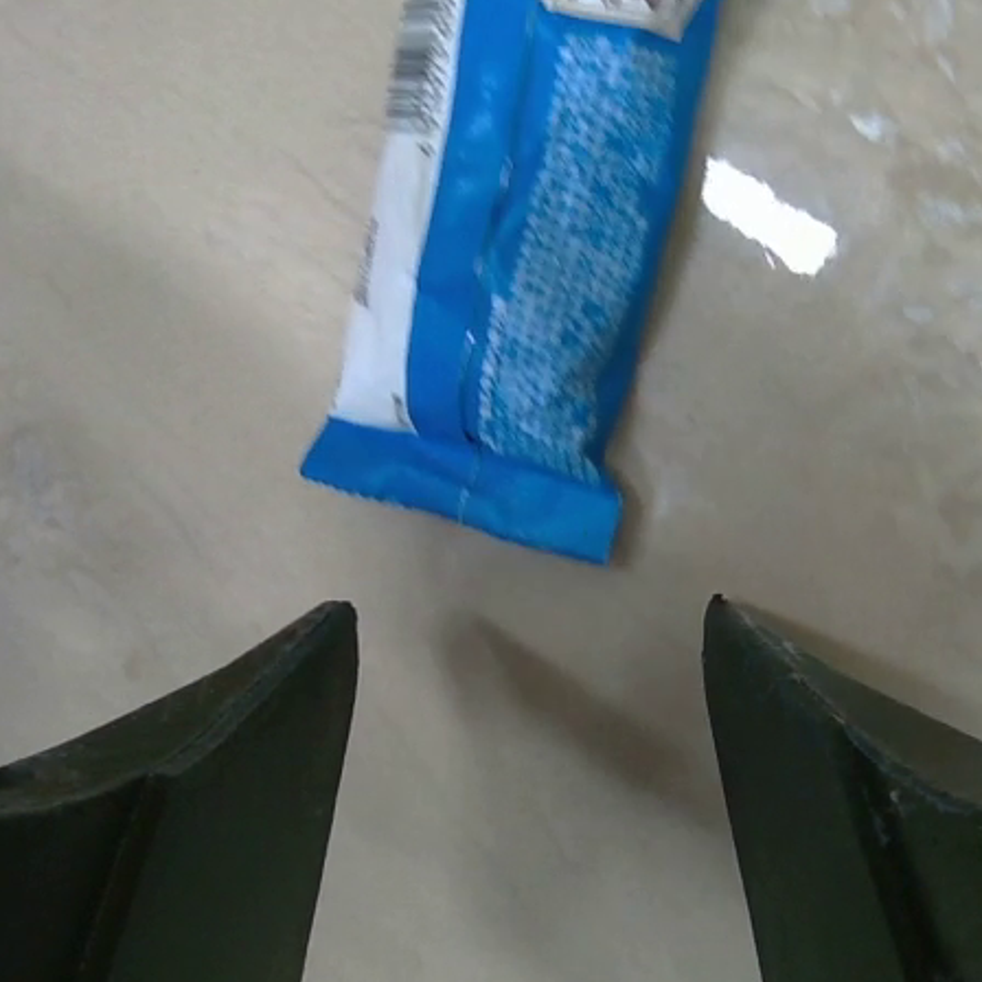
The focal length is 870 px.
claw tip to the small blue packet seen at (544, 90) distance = 0.085 meters.
